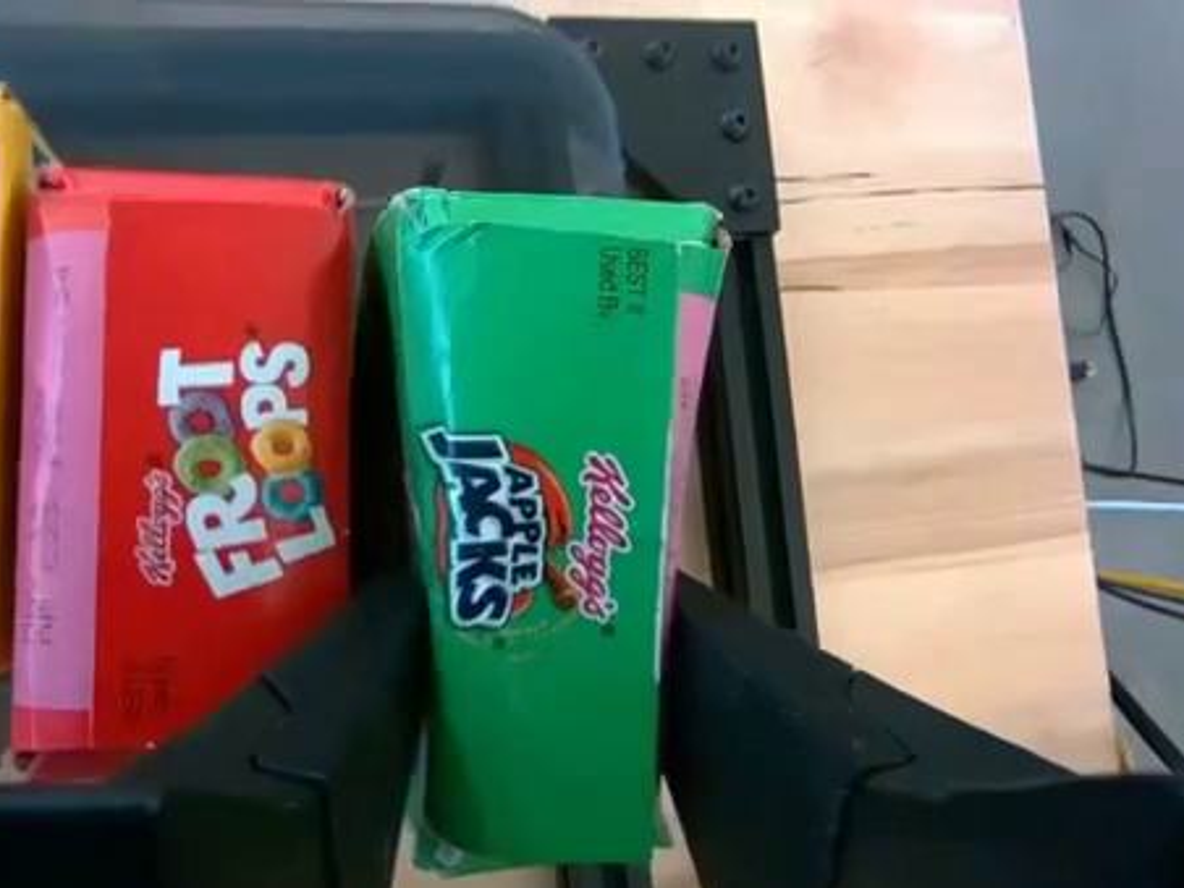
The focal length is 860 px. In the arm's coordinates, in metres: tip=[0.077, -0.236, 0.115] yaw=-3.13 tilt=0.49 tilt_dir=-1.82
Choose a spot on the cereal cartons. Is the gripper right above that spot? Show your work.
Cereal cartons: at (535, 525)
Going straight down, the gripper lands at: (549, 609)
Offset right in the picture ≈ -0.008 m
Offset up in the picture ≈ 0.010 m
Picture right, in the arm's axes = (cos(yaw), sin(yaw)) = (cos(-3.13), sin(-3.13)) = (-1.000, -0.012)
Picture up, in the arm's axes = (-sin(yaw), cos(yaw)) = (0.012, -1.000)
Move = offset right × picture right + offset up × picture up = -0.008 × (-1.000, -0.012) + 0.010 × (0.012, -1.000) = (0.008, -0.010) m
Target = tip + move = (0.077, -0.236) + (0.008, -0.010) = (0.085, -0.246) m
Distance to move = √(0.008² + (-0.010)²) = 0.013 m
Lined up (within 0.02 m)? 0.013 < 0.02, so yes
